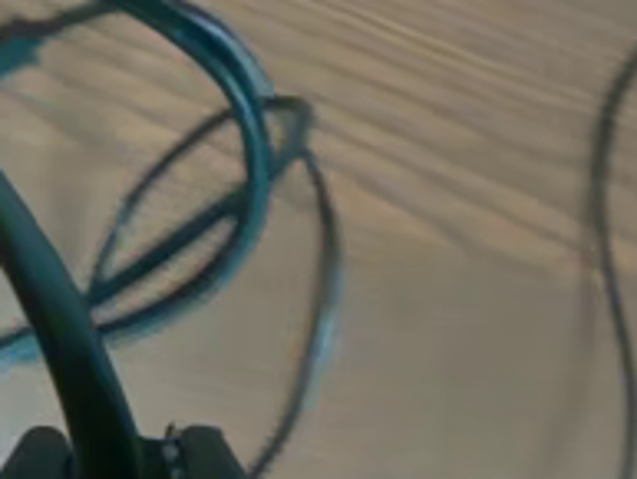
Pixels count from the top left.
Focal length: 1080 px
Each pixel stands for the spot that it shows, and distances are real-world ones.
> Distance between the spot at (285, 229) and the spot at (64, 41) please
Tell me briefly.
Best guess: 12.6 cm.
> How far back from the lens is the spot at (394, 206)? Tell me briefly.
It's roughly 49.6 cm from the lens.
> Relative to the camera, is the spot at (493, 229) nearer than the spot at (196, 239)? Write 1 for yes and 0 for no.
0
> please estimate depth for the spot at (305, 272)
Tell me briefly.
47.4 cm.
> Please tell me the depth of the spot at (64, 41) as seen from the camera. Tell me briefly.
The camera is 40.8 cm from the spot at (64, 41).
